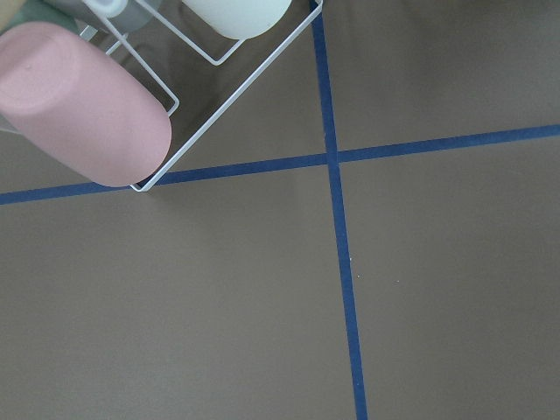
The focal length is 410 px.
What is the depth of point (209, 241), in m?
0.365
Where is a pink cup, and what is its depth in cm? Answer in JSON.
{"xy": [79, 105], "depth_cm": 21.9}
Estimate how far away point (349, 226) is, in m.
0.358
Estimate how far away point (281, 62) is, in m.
0.353
